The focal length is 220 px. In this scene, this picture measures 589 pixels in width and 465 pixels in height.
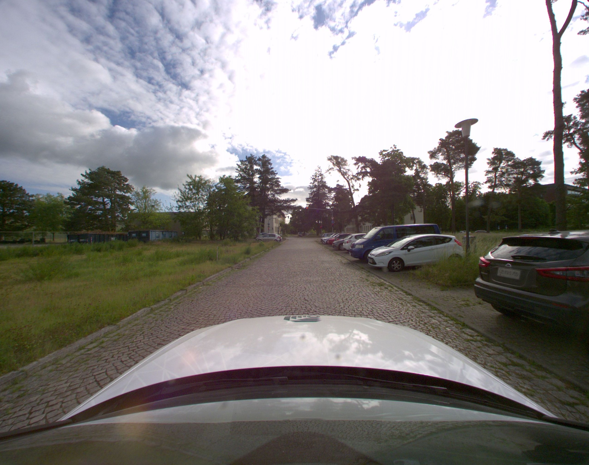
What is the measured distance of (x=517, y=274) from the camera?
3356 mm

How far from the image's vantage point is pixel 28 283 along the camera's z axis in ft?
24.0

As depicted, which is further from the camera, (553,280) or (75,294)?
(75,294)

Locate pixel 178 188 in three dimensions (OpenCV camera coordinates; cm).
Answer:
(-1758, -669, 3418)

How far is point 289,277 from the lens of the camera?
25.2 feet

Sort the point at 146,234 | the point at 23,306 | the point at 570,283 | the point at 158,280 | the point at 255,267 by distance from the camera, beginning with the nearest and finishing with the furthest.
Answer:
the point at 570,283 < the point at 23,306 < the point at 158,280 < the point at 255,267 < the point at 146,234

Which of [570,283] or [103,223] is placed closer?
[570,283]

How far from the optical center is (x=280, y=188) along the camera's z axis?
59.1 metres

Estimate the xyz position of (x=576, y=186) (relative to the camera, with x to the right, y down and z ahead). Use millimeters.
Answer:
(98183, -15749, 75026)

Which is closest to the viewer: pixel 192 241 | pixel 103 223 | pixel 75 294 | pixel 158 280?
pixel 75 294

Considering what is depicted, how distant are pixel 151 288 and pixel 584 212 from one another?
378ft

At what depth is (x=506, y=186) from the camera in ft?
182

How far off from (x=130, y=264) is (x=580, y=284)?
46.0 ft

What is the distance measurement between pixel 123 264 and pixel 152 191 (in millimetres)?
59729

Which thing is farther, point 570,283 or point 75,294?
point 75,294

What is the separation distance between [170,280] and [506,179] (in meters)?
71.7

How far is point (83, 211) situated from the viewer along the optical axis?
51.6 metres

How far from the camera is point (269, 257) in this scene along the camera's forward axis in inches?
557

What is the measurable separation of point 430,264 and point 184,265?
9.67 m

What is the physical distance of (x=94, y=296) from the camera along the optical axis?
5.45 metres

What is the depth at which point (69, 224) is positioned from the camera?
49.9 m

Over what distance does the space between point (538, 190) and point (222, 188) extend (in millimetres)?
61884

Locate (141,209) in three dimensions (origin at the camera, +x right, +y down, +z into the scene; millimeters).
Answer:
(-38676, -5836, 57234)
